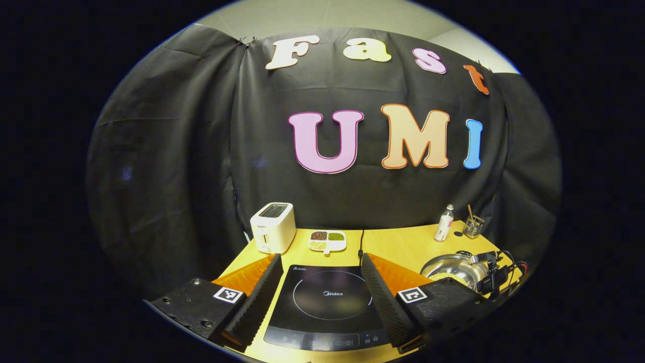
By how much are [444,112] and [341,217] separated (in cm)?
71.4

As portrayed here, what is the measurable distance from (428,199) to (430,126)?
37.1 cm

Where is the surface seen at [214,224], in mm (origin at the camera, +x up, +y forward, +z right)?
(-212, 616, -506)

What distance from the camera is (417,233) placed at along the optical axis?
2.047 feet

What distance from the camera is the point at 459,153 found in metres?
0.528

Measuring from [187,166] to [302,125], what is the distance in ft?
1.685

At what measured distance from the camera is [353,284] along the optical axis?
33.6cm

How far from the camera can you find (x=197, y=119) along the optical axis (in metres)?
0.471

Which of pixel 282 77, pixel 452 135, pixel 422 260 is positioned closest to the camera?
pixel 422 260

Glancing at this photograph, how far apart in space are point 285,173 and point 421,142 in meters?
0.590

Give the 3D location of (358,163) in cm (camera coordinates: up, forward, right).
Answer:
(9.4, 62.5, 14.3)

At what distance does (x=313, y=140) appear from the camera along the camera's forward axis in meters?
0.633

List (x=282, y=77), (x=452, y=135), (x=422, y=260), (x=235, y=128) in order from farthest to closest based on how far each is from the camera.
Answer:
(x=235, y=128), (x=282, y=77), (x=452, y=135), (x=422, y=260)

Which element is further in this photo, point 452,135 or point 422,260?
point 452,135

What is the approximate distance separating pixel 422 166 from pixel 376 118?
292 millimetres

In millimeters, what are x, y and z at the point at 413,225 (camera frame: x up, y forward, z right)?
(-227, 672, 445)

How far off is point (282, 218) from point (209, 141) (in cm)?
50.3

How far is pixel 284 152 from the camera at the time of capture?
0.663 meters

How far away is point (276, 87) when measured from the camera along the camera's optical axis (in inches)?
23.31

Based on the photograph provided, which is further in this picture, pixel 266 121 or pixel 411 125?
pixel 266 121

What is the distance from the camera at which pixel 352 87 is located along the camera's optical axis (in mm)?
532

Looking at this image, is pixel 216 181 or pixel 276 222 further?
pixel 216 181

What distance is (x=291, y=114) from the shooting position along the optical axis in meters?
0.614
